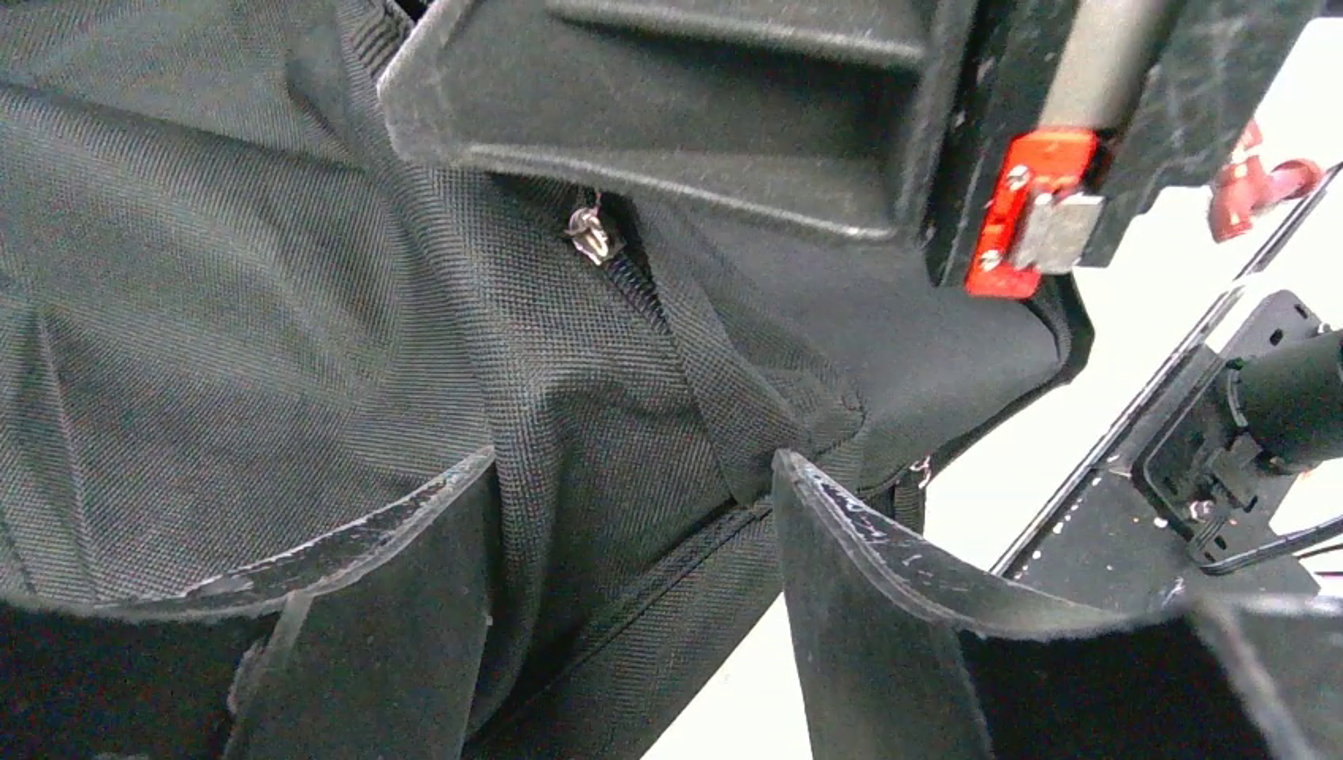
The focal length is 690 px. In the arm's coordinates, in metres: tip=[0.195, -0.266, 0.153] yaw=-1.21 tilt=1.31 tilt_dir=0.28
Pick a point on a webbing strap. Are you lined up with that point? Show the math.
Webbing strap: at (713, 382)
Spot straight below the gripper: (641, 464)
Offset right in the image ≈ 0.010 m
Offset up in the image ≈ 0.013 m
Image right, in the arm's axes = (cos(yaw), sin(yaw)) = (cos(-1.21), sin(-1.21)) = (0.353, -0.936)
Image up, in the arm's axes = (-sin(yaw), cos(yaw)) = (0.936, 0.353)
Move = offset right × image right + offset up × image up = 0.010 × (0.353, -0.936) + 0.013 × (0.936, 0.353) = (0.016, -0.005) m
New position = tip + move = (0.195, -0.266) + (0.016, -0.005) = (0.211, -0.271) m
Length of the move = √(0.016² + (-0.005)²) = 0.017 m
Lined up (within 0.02 m)? 0.017 < 0.02, so yes
